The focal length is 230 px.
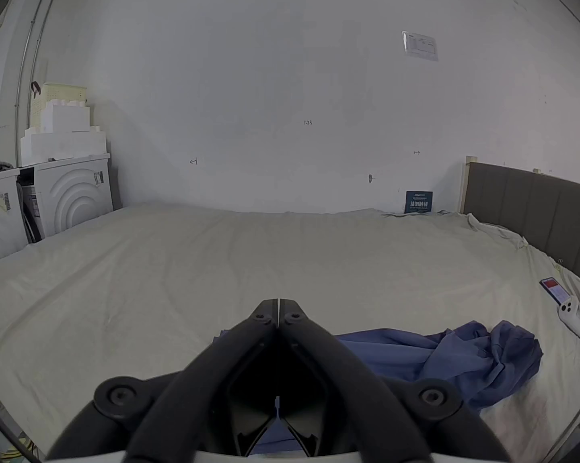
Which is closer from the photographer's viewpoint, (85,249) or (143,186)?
(85,249)

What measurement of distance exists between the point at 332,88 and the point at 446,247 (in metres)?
0.910

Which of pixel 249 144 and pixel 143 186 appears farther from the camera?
pixel 143 186

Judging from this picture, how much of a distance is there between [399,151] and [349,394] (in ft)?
4.139

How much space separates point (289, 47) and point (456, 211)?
4.396 feet

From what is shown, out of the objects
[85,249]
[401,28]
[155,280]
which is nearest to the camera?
[155,280]

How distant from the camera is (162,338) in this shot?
13.68 inches

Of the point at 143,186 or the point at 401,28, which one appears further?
the point at 143,186

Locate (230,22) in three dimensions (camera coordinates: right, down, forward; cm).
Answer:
(-32.3, -115.6, 86.6)

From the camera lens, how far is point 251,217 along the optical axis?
105.2cm

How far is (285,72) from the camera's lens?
975mm

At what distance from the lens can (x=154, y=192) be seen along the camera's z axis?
4.114 ft

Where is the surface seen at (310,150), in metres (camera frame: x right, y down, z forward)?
(0.109, -0.412, 1.114)

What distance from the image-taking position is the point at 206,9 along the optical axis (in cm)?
82.8

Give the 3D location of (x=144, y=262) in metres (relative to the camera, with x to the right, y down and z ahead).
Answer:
(-0.419, 0.103, 0.574)

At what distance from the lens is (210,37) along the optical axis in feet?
2.971

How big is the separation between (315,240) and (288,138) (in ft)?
1.960

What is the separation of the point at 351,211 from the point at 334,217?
0.161m

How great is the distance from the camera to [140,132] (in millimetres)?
1125

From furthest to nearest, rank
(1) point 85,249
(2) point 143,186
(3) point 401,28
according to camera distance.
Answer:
(2) point 143,186, (3) point 401,28, (1) point 85,249

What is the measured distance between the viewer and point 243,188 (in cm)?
120.6

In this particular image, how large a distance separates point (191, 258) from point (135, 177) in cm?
102.3

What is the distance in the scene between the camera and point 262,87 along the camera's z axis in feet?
3.317
